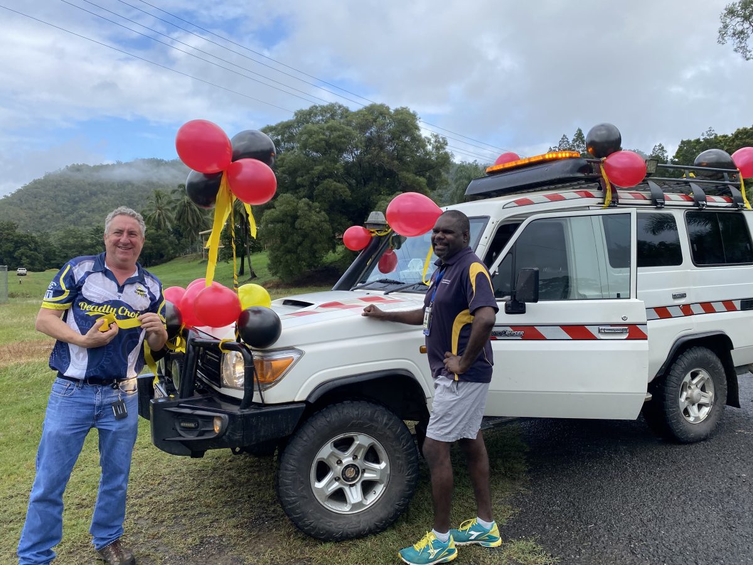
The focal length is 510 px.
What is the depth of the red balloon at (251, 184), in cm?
292.8
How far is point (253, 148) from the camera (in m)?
3.033
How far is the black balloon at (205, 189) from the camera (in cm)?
300.6
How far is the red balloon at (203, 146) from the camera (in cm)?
279.5
